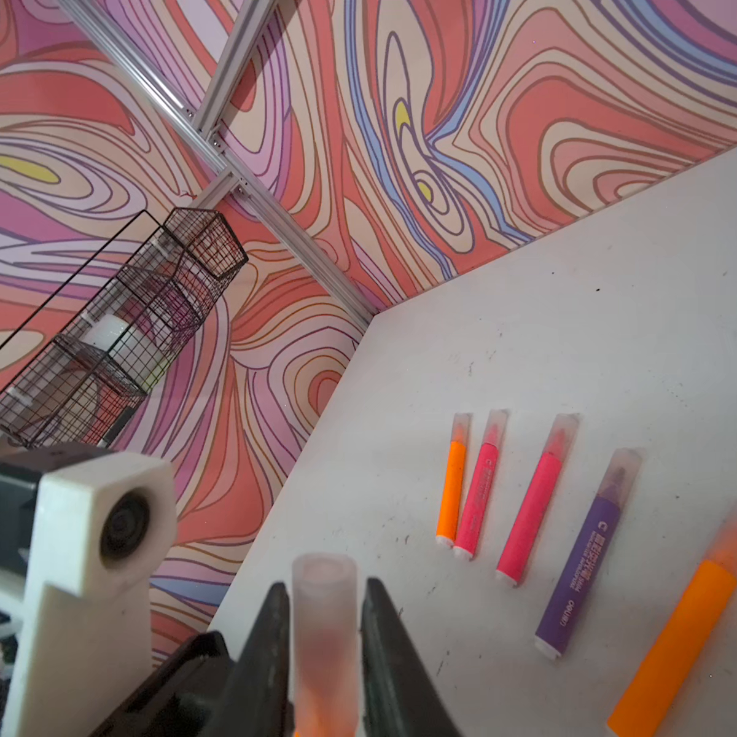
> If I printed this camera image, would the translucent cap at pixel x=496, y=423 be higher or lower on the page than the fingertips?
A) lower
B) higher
B)
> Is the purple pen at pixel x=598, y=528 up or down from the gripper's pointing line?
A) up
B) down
B)
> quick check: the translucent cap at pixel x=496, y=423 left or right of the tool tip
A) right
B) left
A)
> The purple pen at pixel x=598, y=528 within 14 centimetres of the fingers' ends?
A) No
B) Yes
A)
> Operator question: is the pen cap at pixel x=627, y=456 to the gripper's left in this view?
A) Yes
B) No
B)
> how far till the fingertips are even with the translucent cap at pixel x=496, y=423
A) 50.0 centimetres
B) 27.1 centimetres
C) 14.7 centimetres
B)
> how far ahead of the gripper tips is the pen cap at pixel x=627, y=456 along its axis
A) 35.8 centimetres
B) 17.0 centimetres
B)
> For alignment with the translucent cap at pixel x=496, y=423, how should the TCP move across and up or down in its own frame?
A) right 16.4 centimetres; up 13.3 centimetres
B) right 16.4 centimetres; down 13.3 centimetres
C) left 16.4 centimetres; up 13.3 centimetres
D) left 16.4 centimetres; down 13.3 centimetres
B)
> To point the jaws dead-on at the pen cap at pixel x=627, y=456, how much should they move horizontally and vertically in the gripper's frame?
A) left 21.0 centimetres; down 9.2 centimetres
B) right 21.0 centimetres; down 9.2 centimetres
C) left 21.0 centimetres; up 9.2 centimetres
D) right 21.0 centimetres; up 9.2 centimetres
B)
